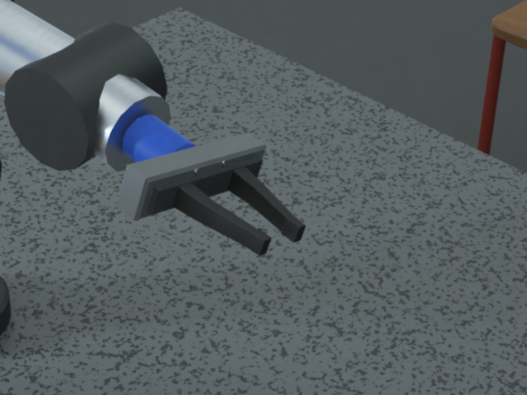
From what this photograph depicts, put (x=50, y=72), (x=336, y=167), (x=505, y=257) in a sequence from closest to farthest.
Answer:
(x=50, y=72)
(x=505, y=257)
(x=336, y=167)

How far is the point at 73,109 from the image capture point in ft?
3.58

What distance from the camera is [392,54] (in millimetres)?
3486

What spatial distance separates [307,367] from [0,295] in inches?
13.54

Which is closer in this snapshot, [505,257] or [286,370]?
[286,370]

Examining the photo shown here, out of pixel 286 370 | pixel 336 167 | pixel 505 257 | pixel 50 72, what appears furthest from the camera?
pixel 336 167

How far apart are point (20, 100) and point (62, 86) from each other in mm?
63

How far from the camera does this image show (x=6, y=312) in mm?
1393

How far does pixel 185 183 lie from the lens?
1050mm

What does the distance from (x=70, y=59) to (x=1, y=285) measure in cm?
39.2

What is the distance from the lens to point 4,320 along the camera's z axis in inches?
54.79

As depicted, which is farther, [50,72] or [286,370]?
[286,370]

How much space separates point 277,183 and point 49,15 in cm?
213.9

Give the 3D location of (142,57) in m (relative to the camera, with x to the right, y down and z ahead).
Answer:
(-0.109, -0.125, 1.145)

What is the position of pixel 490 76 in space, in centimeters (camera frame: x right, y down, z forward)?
(48.0, -25.5, 271.3)

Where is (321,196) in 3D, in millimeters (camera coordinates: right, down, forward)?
(74, -2, 1629)

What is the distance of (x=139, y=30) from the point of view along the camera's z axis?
1990 millimetres

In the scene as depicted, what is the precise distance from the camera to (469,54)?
3.50 m

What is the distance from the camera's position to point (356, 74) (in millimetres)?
3392

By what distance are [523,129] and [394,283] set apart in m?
1.79

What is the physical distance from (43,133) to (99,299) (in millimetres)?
365

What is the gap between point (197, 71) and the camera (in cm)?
188.8

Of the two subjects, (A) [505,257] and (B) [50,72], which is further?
(A) [505,257]
